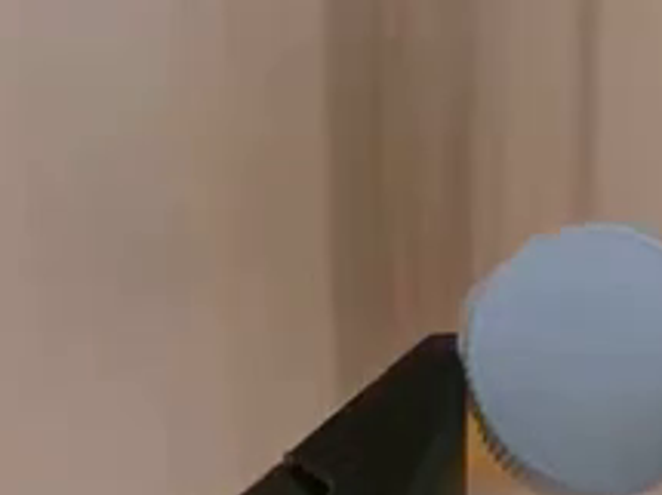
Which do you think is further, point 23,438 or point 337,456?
point 23,438

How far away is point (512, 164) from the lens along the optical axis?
193 millimetres

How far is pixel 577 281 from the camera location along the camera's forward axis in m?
0.089

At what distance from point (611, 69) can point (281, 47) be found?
0.065 meters

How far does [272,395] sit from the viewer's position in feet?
0.650

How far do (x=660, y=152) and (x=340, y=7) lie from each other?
7.0 cm

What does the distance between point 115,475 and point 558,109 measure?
11.1cm

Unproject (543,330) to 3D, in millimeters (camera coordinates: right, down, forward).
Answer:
(19, 8, 88)

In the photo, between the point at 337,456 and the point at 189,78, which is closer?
the point at 337,456

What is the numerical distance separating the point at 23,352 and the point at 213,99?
59 mm

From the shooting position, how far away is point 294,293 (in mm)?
196

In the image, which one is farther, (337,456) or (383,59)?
(383,59)

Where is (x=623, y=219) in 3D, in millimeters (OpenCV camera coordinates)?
(59, -6, 194)

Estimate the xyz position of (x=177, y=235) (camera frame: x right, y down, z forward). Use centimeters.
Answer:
(-2.8, -0.3, 19.4)

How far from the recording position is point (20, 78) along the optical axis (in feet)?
0.622

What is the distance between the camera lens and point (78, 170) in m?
0.192

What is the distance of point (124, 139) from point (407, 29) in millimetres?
57

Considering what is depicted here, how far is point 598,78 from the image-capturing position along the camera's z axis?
0.626ft

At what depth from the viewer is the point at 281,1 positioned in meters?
0.188

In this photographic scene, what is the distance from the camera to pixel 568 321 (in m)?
0.088

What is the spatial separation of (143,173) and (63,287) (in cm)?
2.6
